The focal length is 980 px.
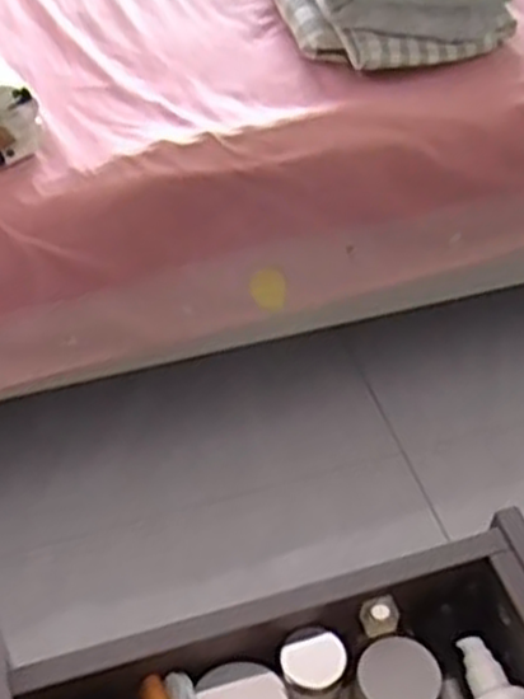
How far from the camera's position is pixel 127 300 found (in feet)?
4.688

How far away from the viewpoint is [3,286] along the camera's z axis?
1.301 metres

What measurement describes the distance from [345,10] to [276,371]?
0.568 meters

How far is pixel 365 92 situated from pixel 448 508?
2.464 ft

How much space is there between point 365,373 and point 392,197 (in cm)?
37.9

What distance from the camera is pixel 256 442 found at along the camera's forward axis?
1669 millimetres

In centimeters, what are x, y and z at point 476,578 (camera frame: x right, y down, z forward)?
(14.4, 15.4, 65.1)

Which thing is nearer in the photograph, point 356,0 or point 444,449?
point 356,0

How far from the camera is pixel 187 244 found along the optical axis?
1399 millimetres

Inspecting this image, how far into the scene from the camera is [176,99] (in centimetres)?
146.4

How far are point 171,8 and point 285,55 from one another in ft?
0.829

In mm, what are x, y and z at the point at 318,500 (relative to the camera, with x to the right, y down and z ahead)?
(98, 262, 1687)

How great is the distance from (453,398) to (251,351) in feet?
1.382

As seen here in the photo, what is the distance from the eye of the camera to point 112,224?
132.3 centimetres

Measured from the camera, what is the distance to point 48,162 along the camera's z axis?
4.392 feet

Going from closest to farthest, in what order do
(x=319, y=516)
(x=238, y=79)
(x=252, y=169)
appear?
(x=252, y=169), (x=238, y=79), (x=319, y=516)

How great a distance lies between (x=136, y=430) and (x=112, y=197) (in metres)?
0.483

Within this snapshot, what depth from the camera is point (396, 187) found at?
1476mm

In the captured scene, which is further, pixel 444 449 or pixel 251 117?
pixel 444 449

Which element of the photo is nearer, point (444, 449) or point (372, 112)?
point (372, 112)

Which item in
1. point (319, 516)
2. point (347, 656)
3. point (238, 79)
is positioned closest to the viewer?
point (347, 656)

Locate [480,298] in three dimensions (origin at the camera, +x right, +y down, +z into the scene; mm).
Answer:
(400, -93, 1808)

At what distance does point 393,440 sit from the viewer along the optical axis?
1672mm
